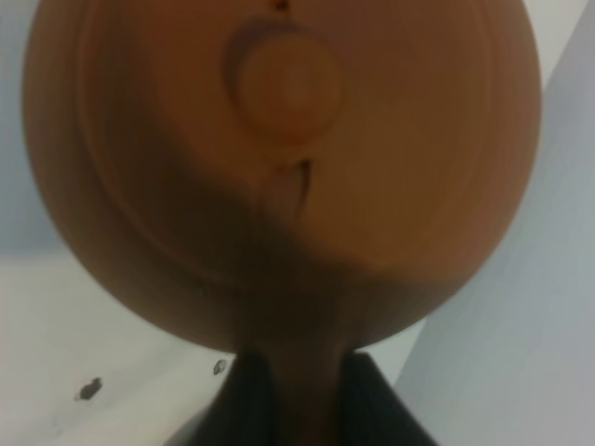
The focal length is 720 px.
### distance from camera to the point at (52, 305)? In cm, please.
about 23.6 centimeters

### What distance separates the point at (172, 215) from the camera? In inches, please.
about 4.9 inches

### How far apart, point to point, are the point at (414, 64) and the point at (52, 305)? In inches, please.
about 6.2 inches

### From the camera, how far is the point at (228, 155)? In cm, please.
about 12.3 centimeters

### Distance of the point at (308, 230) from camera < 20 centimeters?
yes

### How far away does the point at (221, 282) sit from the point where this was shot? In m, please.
about 0.125 meters

